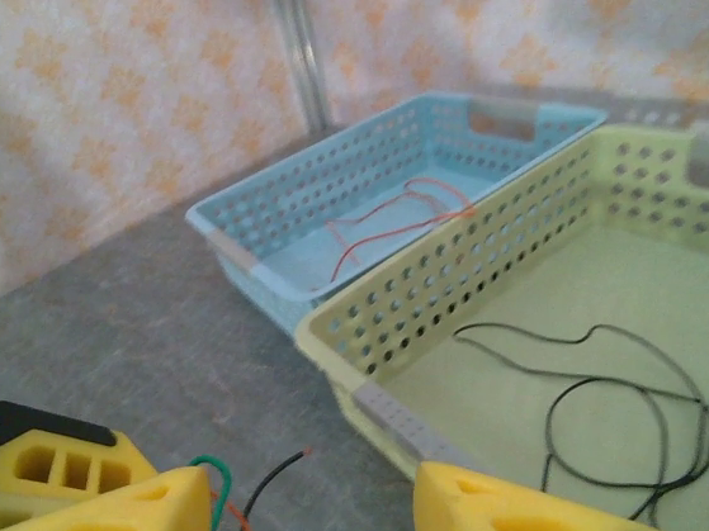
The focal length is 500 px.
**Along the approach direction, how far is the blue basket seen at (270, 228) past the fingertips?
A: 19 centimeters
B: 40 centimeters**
B

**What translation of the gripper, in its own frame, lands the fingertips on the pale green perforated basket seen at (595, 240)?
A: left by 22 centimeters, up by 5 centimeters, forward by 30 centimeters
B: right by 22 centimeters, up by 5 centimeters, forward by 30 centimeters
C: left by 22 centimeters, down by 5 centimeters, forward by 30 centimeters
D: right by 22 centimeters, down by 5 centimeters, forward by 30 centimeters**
D

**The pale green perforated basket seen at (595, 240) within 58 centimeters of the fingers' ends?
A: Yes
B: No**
A

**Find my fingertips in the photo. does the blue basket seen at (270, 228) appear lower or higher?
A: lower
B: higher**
B

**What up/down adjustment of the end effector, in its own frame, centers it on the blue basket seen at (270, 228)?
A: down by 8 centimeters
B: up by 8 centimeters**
A

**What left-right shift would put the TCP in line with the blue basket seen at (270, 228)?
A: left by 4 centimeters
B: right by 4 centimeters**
A

